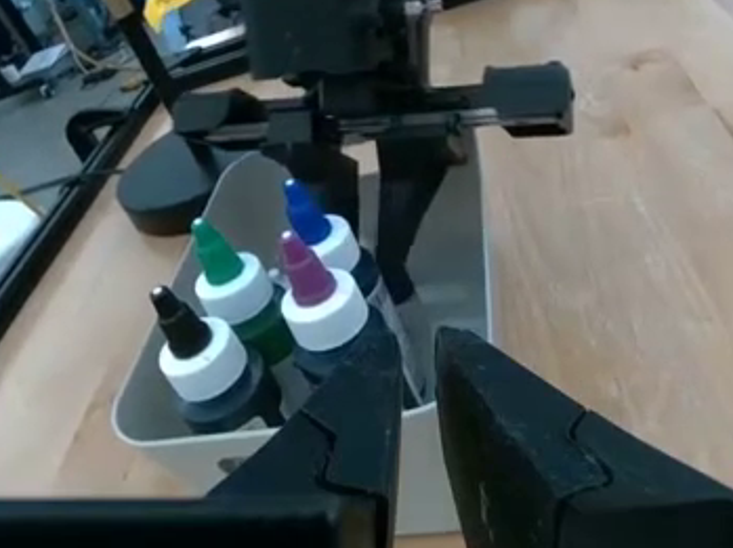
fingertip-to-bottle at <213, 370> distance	13.4 cm
